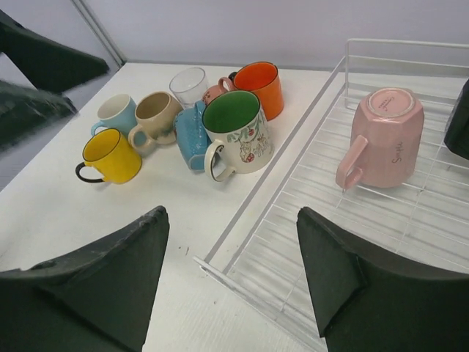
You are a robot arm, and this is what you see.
The pink mug at pixel column 379, row 159 lies at roughly 0.335 m from the camera.
Between the dish rack and the white floral mug at pixel column 233, row 119, the one lying at greater depth is the white floral mug.
The longest measurement of the pink mug at pixel column 379, row 159 is around 0.123 m.
